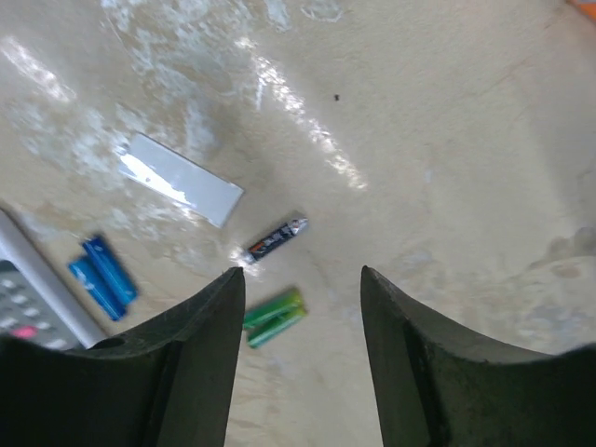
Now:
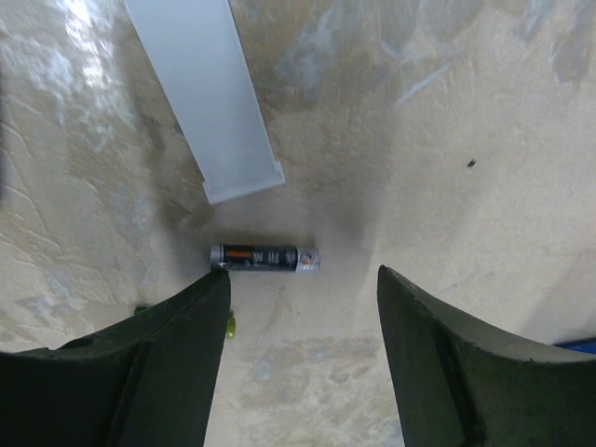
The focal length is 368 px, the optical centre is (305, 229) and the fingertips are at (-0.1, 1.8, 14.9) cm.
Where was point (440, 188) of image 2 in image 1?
[335, 124]
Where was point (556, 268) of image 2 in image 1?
[503, 97]
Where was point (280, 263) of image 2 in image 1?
[283, 236]
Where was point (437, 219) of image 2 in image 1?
[357, 141]
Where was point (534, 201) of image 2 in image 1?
[412, 78]
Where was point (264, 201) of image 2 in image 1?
[245, 207]
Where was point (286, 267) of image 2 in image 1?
[288, 236]
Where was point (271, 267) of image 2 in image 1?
[280, 242]
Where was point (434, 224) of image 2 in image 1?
[360, 145]
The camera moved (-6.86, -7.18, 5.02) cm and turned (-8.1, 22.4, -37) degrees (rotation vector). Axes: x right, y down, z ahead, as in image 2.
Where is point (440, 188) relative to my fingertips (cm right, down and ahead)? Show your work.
In image 1: (335, 124)
Lens distortion: small
With the camera's turn undone = (335, 124) rotated by (8.1, -22.4, 37) degrees = (275, 63)
Parallax in x = 275 − 440 = -165 px
Pixels from centre = 275 − 305 = -30 px
Depth = (focal length × move right − pixels from centre × move ahead) / parallax = (368 × (-6.86) − (-30) × 5.02) / (-165) = (-2524.48 − (-150.6)) / (-165) = -2373.88 / (-165) = 14.4 cm
Right of the camera = (x − centre x) × depth / focal length = (440 − 305) × 14.4 / 368 = 5.3 cm
Down from the camera = (y − centre y) × depth / focal length = (188 − 229) × 14.4 / 368 = -1.6 cm
Offset = (right, down, depth) − fingertips = (5.3, -1.6, 14.4) − (-0.1, 1.8, 14.9) = (5.4, -3.4, -0.5) cm
If I closed now, would that point be between the fingertips? no
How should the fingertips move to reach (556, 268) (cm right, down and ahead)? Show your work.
In image 1: (503, 97)
Lens distortion: small
With the camera's turn undone = (503, 97) rotated by (8.1, -22.4, 37) degrees = (403, 153)
Parallax in x = 403 − 556 = -153 px
Pixels from centre = 403 − 305 = 98 px
Depth = (focal length × move right − pixels from centre × move ahead) / parallax = (368 × (-6.86) − 98 × 5.02) / (-153) = (-2524.48 − 491.96) / (-153) = -3016.44 / (-153) = 19.7 cm
Right of the camera ≈ 13.6 cm
Down from the camera ≈ 2.1 cm
Offset = (right, down, depth) − fingertips = (13.6, 2.1, 19.7) − (-0.1, 1.8, 14.9) = (13.7, 0.3, 4.8) cm
If I closed now, would that point be between the fingertips? no
